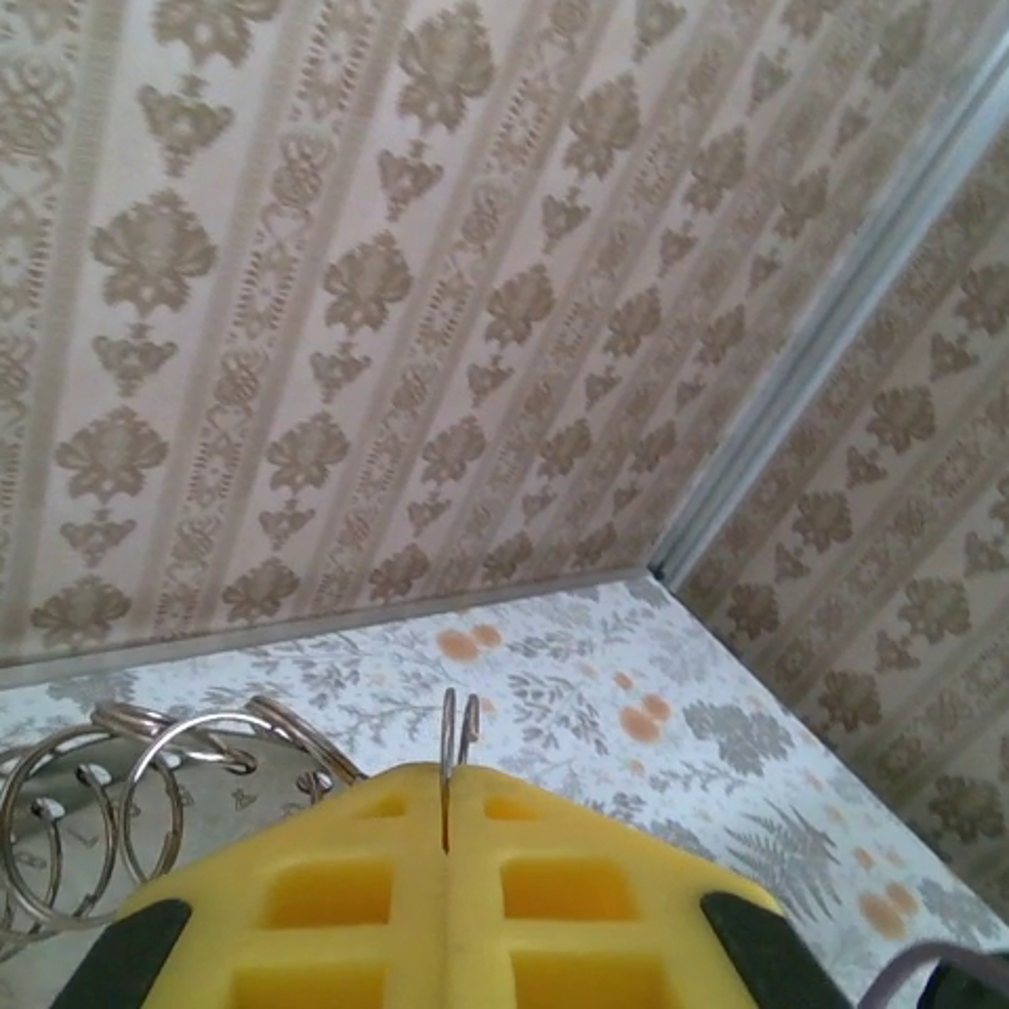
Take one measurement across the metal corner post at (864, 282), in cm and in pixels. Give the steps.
True span ≈ 5.3 cm
Edge pixels: (841, 265), (884, 296)
Span in pixels = √((884 − 841)² + (296 − 265)²) = 53 px
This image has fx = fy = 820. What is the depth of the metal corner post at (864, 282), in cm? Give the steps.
Distance = focal length × true span ÷ span in pixels = 820 × 5.3 ÷ 53 = 82.0 cm
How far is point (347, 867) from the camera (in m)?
0.071
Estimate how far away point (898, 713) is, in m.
0.846
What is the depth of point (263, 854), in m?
0.071
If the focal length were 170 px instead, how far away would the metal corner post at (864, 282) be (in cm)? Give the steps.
Distance = focal length × true span ÷ span in pixels = 170 × 5.3 ÷ 53 = 17.0 cm
